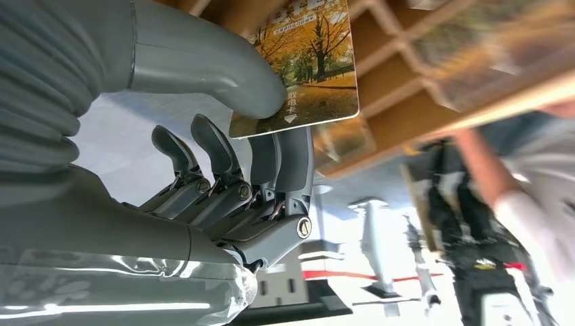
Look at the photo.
- range delta point <491, 312> minus point <262, 281>: 17.3 centimeters
- distance point <491, 312> to point <262, 281>: 81.8 centimeters
